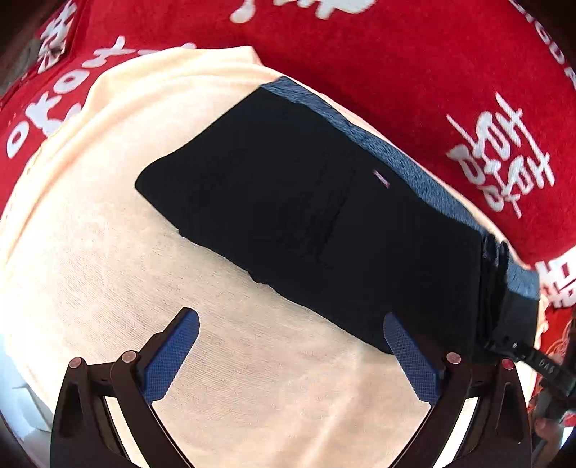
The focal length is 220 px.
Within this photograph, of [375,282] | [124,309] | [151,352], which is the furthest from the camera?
[375,282]

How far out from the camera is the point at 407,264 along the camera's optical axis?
0.634 ft

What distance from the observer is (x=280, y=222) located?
17.0cm

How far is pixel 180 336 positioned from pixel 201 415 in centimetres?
10.4

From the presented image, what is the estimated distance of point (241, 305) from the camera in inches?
6.20

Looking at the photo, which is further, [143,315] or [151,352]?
[143,315]

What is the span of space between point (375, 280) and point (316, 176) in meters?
0.105

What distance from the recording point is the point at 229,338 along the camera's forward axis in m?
0.149

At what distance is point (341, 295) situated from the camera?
171mm

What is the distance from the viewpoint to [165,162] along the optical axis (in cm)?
15.5

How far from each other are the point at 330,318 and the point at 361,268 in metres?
0.049

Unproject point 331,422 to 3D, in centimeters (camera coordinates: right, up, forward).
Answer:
(3.9, -16.2, 14.9)

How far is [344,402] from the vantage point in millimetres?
158

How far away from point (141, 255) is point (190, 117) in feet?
0.458

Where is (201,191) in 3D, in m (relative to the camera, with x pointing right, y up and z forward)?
(-0.067, 0.040, 0.158)

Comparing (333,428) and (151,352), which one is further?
(333,428)

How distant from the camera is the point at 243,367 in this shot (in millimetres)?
147

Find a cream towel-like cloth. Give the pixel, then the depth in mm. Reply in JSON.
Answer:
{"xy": [252, 378], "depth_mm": 146}
